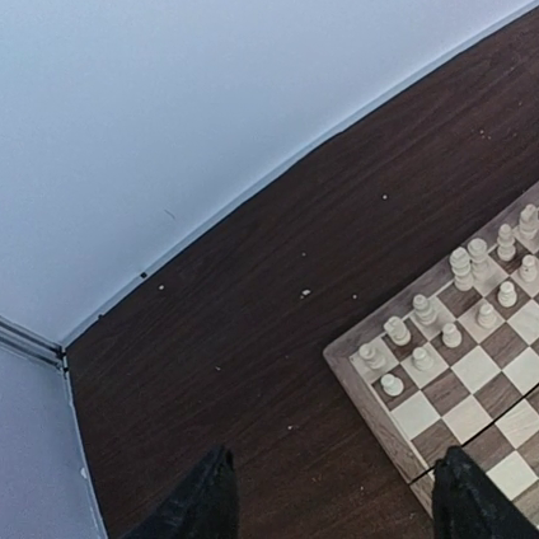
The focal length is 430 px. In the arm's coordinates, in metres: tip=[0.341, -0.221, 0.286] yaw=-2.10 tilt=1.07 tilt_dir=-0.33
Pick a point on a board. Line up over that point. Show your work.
Board: pixel (538, 392)
Where the gripper would land: (450, 490)
Error right in the image ≈ 0.079 m
Error up in the image ≈ 0.066 m
Image right, in the arm's axes = (cos(yaw), sin(yaw)) = (cos(-2.10), sin(-2.10)) = (-0.505, -0.863)
Image up, in the arm's axes = (-sin(yaw), cos(yaw)) = (0.863, -0.505)
Move = error right × image right + error up × image up = 0.079 × (-0.505, -0.863) + 0.066 × (0.863, -0.505) = (0.017, -0.102) m
New position = tip + move = (0.341, -0.221) + (0.017, -0.102) = (0.358, -0.323) m
Distance to move = √(0.017² + (-0.102)²) = 0.103 m
Lined up before moving (within 0.02 m)? 0.103 ≥ 0.02, so no
